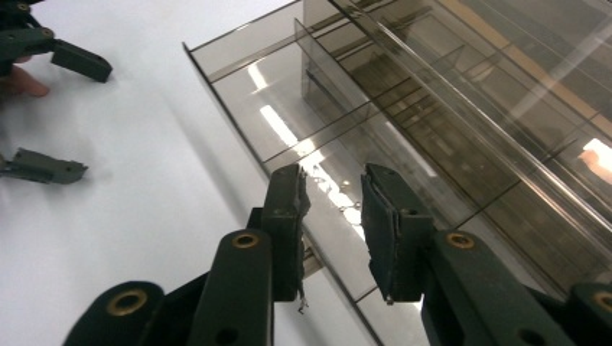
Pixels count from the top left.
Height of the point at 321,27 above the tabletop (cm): 8
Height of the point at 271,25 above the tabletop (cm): 9
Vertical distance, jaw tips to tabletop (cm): 11
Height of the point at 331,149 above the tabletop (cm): 0
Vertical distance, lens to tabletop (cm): 22
